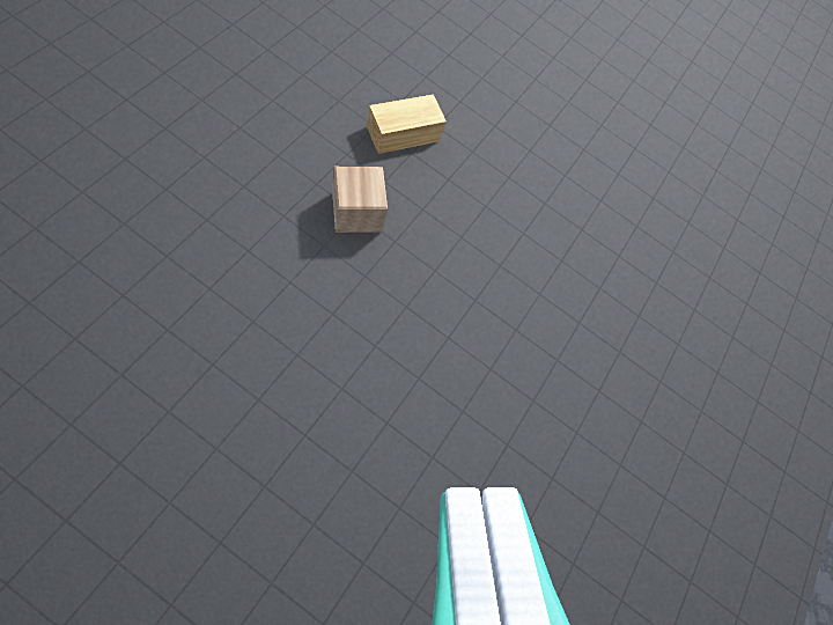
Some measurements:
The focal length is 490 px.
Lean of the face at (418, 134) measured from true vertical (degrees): 0°
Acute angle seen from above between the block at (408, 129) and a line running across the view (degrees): 22°
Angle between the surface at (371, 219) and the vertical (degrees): 0°
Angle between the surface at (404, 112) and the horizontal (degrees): 0°
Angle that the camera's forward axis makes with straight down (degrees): 23°
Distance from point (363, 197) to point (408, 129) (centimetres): 8.4 cm
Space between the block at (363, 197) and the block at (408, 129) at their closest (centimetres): 3.8 cm
